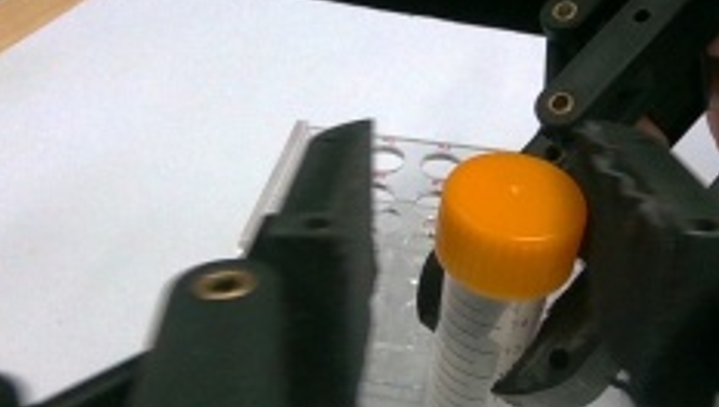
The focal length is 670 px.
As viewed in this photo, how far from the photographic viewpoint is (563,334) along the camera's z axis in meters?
0.107

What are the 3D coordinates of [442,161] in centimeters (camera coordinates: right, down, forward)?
(3.6, -1.8, 28.0)

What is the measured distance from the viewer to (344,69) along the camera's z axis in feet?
1.503

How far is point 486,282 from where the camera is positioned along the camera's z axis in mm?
104

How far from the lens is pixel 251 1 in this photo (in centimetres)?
53.3

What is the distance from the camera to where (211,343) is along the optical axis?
66mm

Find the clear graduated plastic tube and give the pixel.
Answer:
[464, 393]

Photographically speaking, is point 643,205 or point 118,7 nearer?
point 643,205

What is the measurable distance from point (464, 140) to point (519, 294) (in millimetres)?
302

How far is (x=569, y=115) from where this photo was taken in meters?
0.128

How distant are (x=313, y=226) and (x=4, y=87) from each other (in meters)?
0.431

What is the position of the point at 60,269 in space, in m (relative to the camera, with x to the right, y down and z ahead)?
(-0.139, 0.030, 0.328)

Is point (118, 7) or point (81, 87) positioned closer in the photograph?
point (81, 87)

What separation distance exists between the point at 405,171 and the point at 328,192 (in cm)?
19.1

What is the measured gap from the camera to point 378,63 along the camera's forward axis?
46.5 cm

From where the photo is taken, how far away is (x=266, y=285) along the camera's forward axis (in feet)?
0.242

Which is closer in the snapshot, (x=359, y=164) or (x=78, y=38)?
(x=359, y=164)

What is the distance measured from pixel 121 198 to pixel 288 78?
0.141m
